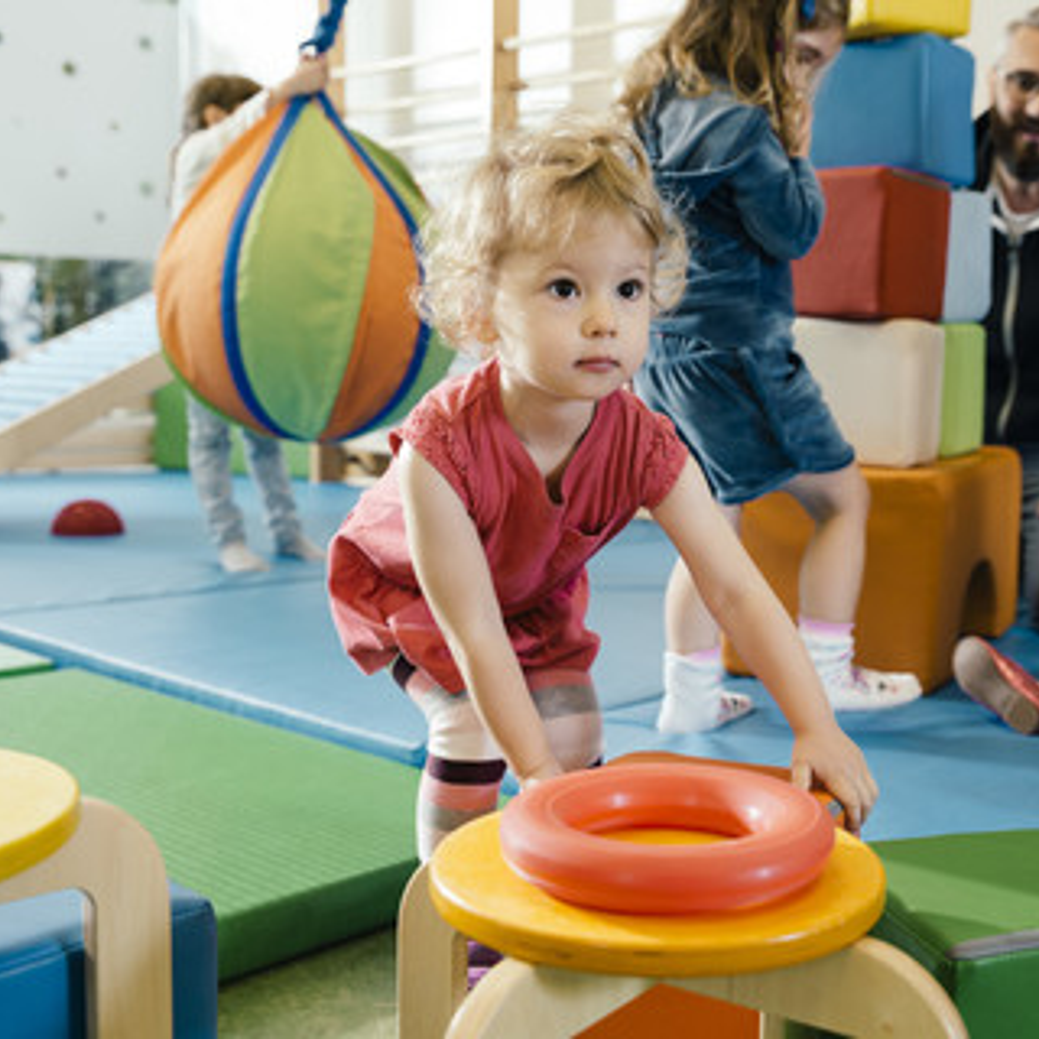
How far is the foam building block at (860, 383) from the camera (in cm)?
193.6
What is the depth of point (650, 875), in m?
0.67
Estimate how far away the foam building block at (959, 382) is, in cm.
211.1
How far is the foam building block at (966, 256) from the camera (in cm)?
213.5
